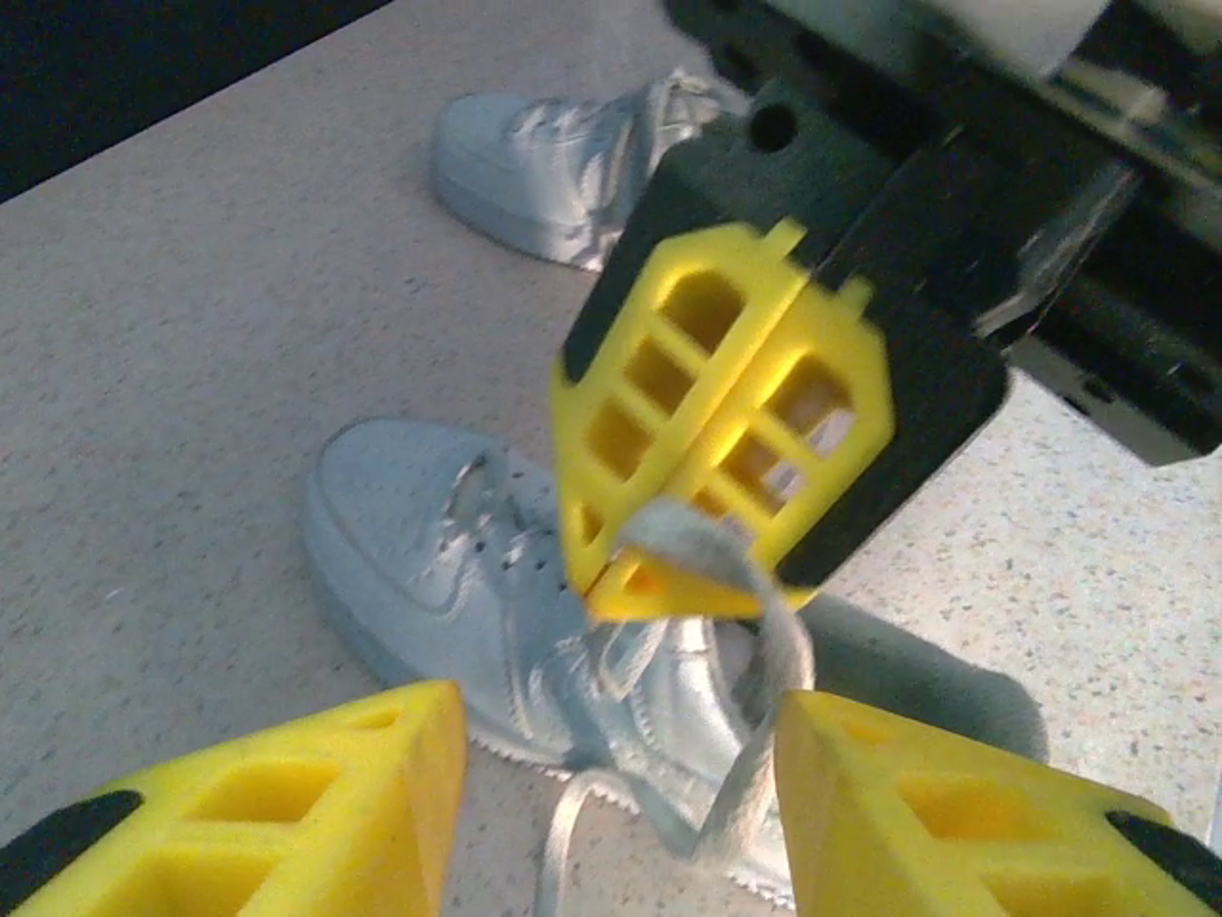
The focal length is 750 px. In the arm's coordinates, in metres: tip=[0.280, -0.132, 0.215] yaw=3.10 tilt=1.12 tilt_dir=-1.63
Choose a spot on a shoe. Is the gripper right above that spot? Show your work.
Shoe: pixel (545, 176)
Spot straight below the gripper: (602, 910)
Gap right in the image ≈ -0.040 m
Gap up in the image ≈ 0.338 m
Image right, in the arm's axes = (cos(yaw), sin(yaw)) = (cos(3.10), sin(3.10)) = (-0.999, 0.042)
Image up, in the arm's axes = (-sin(yaw), cos(yaw)) = (-0.042, -0.999)
Move = gap right · image right + gap up · image up = -0.040 · (-0.999, 0.042) + 0.338 · (-0.042, -0.999) = (0.026, -0.339) m
Goal = tip + move = (0.280, -0.132) + (0.026, -0.339) = (0.306, -0.471) m
Length of the move = √(0.026² + (-0.339)²) = 0.340 m
Lined up (within 0.02 m)? 0.340 ≥ 0.02, so no
